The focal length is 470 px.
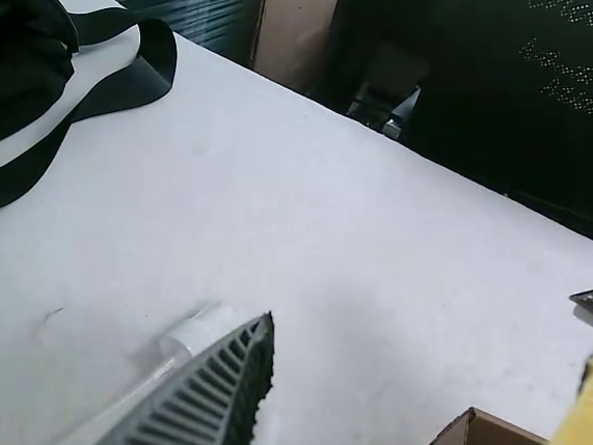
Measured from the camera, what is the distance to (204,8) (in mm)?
910

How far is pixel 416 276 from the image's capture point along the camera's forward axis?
344mm

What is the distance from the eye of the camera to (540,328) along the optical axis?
1.119 ft

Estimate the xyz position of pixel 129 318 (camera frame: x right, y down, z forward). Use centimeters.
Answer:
(-9.1, 5.2, 25.8)

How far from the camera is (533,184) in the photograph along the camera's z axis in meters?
0.626

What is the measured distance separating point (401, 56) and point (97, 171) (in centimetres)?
139.2

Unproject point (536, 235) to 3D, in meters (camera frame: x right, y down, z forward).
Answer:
(0.221, 0.012, 0.427)

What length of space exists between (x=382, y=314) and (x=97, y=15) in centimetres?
36.1

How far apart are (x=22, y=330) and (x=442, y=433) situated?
0.216 metres

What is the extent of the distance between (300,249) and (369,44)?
138.9cm

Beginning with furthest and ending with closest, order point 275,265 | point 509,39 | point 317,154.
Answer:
point 509,39, point 317,154, point 275,265

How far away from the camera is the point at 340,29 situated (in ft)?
4.507

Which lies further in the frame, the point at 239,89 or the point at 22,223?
the point at 239,89

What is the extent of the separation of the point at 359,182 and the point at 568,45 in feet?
1.040

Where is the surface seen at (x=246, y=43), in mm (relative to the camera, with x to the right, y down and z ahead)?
(-106, -384, 1013)

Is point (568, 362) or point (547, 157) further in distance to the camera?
point (547, 157)

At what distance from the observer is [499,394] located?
289mm

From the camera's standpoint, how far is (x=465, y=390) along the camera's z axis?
284 millimetres

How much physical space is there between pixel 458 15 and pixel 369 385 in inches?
18.91

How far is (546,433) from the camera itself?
0.279 meters

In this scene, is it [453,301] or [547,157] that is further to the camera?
[547,157]

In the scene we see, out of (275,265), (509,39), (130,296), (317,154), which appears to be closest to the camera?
(130,296)

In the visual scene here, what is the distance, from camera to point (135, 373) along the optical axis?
0.779 feet
